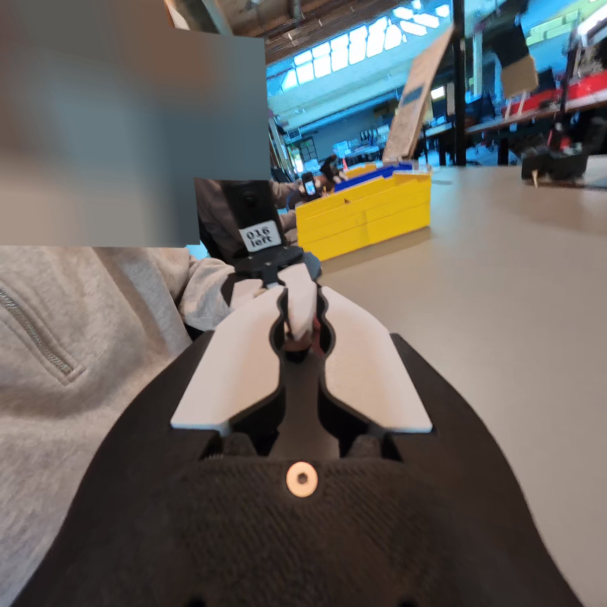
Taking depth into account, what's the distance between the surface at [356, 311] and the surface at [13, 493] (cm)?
approx 20.2 centimetres
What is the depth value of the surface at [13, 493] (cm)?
I'd say 13.4 centimetres.
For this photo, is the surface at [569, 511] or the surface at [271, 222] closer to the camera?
The surface at [569, 511] is nearer.
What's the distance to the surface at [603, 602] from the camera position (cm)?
The camera is 10.6 centimetres from the surface at [603, 602].
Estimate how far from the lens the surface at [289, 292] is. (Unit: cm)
The depth is 19.4 centimetres.
